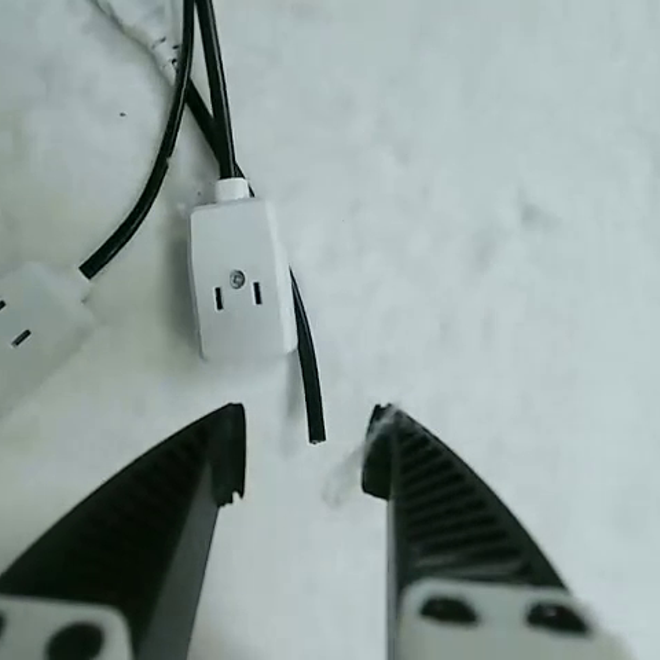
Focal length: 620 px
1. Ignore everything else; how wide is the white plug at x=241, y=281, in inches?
1.1 inches.
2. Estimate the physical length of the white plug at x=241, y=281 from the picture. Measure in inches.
2.1 inches.
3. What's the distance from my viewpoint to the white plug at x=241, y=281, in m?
0.189 meters.
